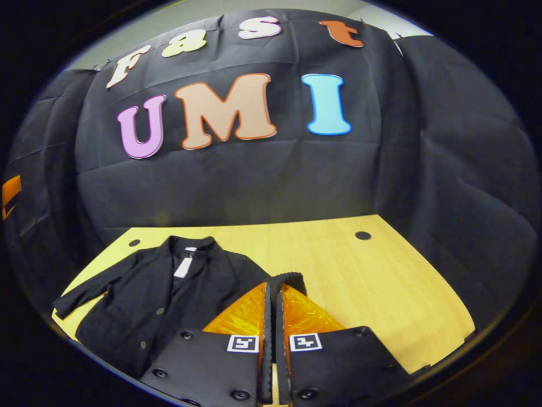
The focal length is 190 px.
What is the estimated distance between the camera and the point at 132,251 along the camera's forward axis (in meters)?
0.51

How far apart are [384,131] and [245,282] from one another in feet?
2.49

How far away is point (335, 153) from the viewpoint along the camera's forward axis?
63.4 centimetres

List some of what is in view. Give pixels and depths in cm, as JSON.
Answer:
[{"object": "white tag", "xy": [183, 265], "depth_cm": 43.5}, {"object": "pale wooden table", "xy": [363, 282], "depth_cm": 33.2}, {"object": "black button-front jacket", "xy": [160, 294], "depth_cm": 31.7}]

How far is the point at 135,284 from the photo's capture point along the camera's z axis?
342mm

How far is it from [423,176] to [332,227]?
0.55 m

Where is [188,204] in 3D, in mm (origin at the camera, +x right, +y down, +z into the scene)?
(-336, -3, 715)

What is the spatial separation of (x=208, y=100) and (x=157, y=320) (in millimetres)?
752

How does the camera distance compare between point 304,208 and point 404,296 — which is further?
point 304,208

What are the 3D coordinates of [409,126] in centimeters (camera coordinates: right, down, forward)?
(58.8, -39.7, 57.1)

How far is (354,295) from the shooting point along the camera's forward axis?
0.30 metres

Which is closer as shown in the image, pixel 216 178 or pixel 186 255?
pixel 186 255

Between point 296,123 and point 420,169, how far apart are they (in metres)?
0.61

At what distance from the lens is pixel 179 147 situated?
0.63m

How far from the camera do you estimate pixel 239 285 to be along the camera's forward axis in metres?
0.36

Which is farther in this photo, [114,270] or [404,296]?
[114,270]

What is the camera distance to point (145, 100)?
0.53 metres

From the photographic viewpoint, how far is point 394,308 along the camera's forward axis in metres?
0.24
